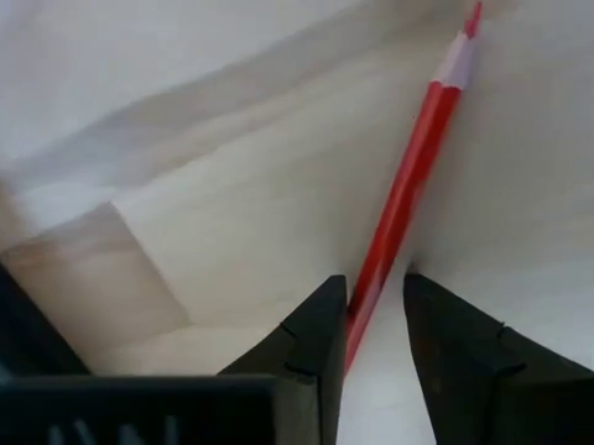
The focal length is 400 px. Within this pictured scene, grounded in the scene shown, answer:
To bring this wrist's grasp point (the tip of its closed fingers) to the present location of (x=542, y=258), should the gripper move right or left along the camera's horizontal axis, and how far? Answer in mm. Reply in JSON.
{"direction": "right", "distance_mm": 37}

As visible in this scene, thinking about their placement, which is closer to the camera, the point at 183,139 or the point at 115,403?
the point at 115,403

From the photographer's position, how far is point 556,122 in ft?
0.255

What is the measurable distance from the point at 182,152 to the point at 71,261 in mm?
60

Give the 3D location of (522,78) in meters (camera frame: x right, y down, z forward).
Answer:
(0.046, -0.029, 0.077)

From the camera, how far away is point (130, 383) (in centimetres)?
3.7

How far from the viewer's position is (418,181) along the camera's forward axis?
9.0 cm

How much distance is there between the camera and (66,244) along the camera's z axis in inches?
5.27

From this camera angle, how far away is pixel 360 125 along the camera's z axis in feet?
0.297

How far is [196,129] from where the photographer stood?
103mm

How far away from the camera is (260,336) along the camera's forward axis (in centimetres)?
12.7

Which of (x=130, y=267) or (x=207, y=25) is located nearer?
(x=207, y=25)

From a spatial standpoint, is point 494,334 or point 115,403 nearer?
point 115,403

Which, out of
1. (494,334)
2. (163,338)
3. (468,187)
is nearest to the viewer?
(494,334)

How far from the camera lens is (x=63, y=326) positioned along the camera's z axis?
5.98 inches

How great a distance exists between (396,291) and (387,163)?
35 mm

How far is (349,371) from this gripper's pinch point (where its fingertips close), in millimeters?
30

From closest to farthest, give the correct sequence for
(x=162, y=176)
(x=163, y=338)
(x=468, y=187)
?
(x=468, y=187) → (x=162, y=176) → (x=163, y=338)

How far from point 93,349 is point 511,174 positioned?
150mm

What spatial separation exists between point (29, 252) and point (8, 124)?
0.141 ft

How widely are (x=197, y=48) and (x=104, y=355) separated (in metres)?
0.115

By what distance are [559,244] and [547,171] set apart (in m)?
0.018

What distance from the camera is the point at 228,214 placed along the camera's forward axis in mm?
111

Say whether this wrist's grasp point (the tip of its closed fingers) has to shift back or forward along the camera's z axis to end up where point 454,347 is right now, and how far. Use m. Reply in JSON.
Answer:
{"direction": "back", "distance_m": 0.042}

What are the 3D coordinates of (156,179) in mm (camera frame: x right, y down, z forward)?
(-38, -12, 113)

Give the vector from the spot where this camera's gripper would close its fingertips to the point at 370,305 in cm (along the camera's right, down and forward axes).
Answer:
(-0.2, 0.2, 0.0)

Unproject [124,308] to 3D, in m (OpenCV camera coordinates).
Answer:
(-0.057, 0.029, 0.139)
